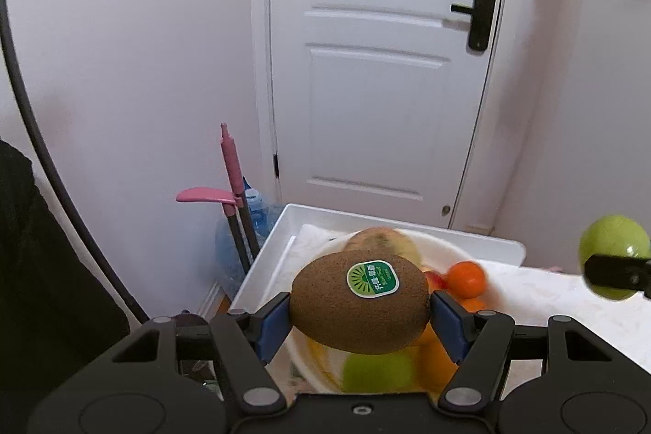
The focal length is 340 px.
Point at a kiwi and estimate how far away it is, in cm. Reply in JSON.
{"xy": [348, 322], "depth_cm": 12.9}
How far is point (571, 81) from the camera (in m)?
0.76
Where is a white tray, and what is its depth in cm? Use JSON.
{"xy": [256, 292], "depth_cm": 30.6}
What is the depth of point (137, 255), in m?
0.71
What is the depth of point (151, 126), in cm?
68.7
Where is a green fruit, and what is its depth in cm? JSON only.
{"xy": [366, 373], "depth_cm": 22.4}
